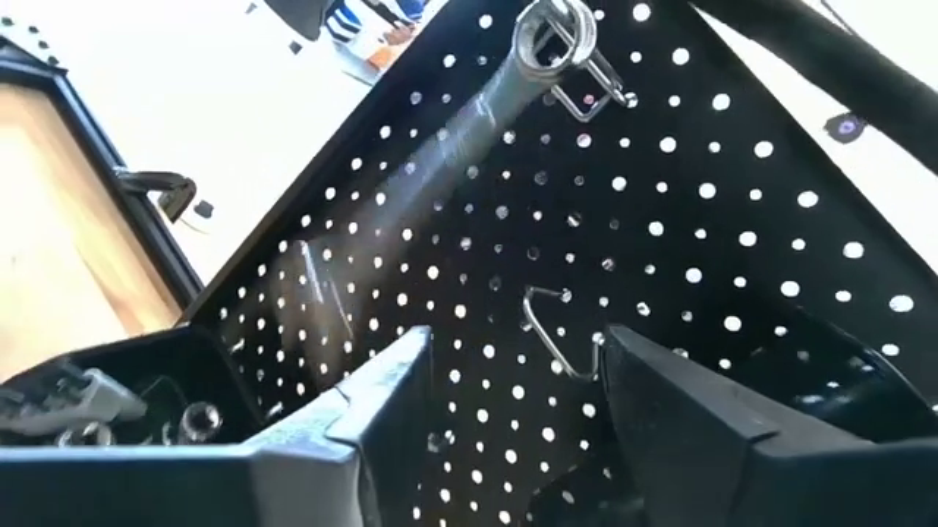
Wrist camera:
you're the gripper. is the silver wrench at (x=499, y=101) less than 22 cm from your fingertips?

Yes

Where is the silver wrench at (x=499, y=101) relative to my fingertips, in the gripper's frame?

0.1 cm left, then 5.0 cm up, then 14.3 cm forward

